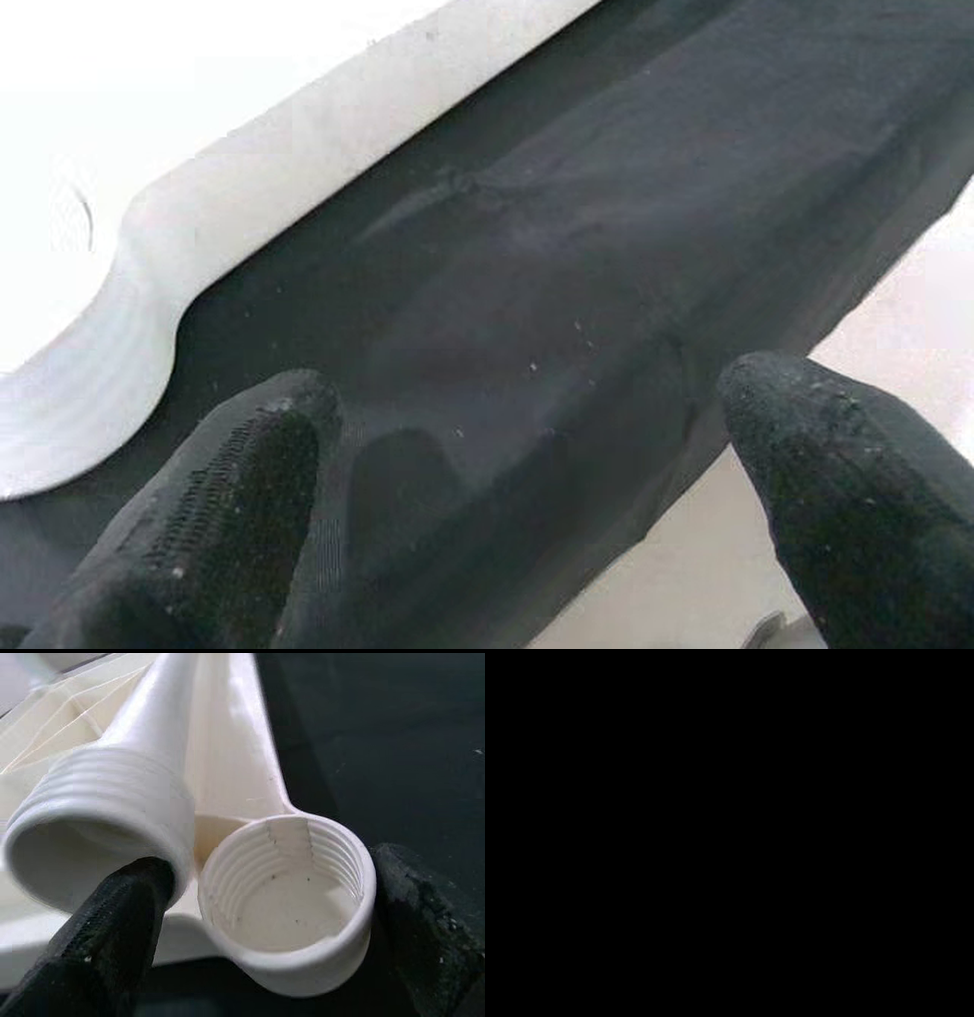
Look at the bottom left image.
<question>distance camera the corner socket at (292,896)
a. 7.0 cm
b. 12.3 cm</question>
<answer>b. 12.3 cm</answer>
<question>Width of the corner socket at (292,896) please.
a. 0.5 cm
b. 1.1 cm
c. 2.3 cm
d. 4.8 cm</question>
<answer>d. 4.8 cm</answer>
